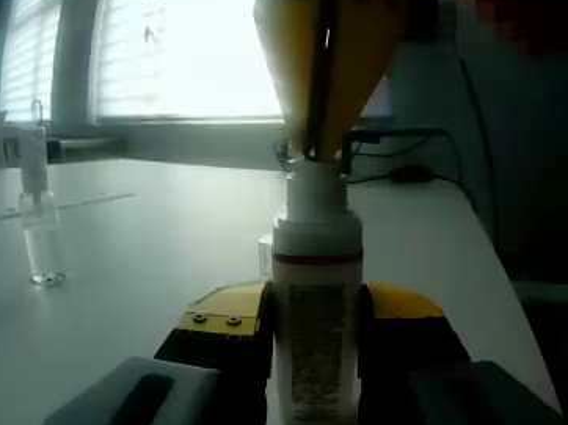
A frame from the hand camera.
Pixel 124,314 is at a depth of 19 cm.
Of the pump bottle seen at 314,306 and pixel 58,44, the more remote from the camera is pixel 58,44.
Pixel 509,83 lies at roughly 94 cm from the camera.
